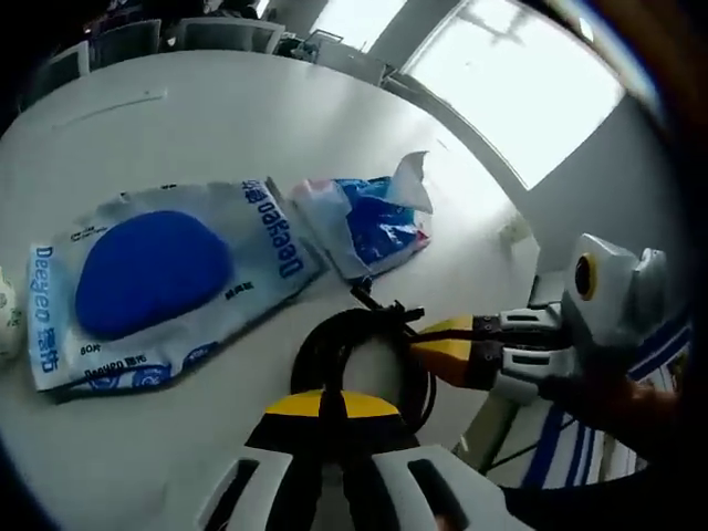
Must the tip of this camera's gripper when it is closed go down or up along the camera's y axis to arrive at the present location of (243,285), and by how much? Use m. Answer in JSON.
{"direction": "up", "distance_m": 0.047}

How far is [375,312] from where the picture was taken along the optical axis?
0.173 meters

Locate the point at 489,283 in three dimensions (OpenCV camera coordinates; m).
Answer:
(0.222, 0.004, 0.307)

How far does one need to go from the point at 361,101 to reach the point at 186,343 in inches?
25.71

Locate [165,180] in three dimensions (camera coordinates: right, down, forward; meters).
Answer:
(-0.167, -0.094, 0.157)

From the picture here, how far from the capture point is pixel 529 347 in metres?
0.107

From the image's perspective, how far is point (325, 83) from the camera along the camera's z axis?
1.562 ft

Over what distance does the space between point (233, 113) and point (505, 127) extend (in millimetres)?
2157

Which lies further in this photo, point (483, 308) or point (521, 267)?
point (521, 267)

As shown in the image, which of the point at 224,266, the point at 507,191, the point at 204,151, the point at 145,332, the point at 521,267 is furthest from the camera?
the point at 507,191

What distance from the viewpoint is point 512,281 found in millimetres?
364

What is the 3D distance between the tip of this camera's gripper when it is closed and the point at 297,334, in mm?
44

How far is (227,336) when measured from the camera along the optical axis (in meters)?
0.129

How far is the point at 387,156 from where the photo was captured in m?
0.348

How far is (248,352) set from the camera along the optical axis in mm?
135

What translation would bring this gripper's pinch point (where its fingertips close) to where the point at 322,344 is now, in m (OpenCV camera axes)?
(-0.011, -0.009, 0.025)

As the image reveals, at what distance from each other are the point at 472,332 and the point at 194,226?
8.07 inches

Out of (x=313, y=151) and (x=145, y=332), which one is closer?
(x=145, y=332)

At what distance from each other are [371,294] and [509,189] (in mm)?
1991

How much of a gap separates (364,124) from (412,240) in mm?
314

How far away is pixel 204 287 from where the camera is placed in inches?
5.00

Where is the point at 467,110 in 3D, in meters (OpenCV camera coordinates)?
(1.156, -1.596, 1.517)

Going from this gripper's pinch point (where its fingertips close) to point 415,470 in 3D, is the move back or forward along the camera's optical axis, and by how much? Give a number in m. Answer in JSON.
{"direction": "back", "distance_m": 0.074}

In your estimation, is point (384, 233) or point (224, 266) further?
point (384, 233)

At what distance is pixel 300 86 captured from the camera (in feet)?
1.281

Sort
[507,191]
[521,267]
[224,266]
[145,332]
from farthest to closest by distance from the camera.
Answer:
[507,191] > [521,267] > [224,266] > [145,332]

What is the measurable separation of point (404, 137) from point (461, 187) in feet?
0.579
